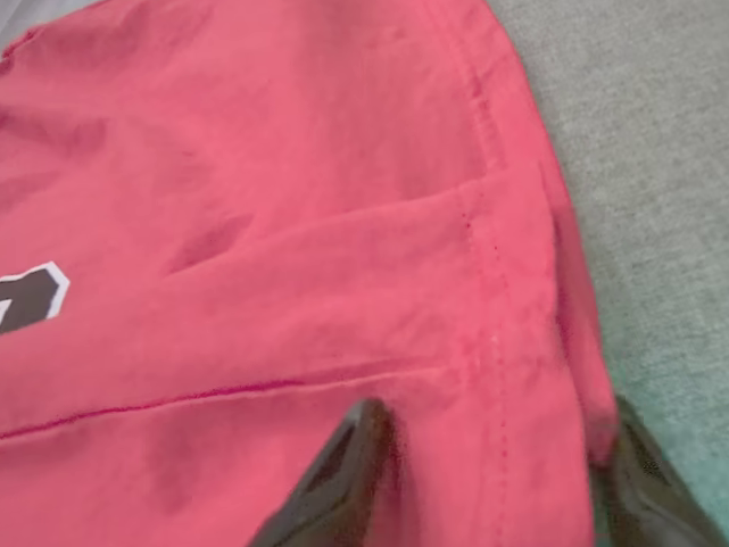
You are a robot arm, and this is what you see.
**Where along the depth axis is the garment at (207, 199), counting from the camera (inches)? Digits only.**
6.4

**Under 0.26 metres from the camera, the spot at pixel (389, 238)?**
yep

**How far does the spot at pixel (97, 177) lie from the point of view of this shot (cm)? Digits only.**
19.5

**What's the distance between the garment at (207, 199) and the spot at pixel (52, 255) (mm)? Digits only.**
51

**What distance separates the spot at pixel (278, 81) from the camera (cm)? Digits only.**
17.3

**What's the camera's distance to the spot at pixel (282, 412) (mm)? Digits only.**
110

